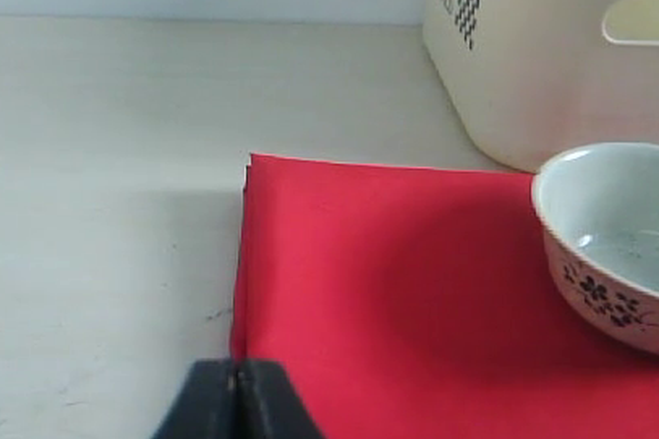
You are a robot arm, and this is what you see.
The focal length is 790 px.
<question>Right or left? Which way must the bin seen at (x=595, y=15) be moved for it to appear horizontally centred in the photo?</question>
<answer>left</answer>
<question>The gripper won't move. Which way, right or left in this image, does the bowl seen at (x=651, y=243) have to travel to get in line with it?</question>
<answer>left</answer>
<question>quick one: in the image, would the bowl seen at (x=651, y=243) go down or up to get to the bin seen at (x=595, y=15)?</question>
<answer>up</answer>
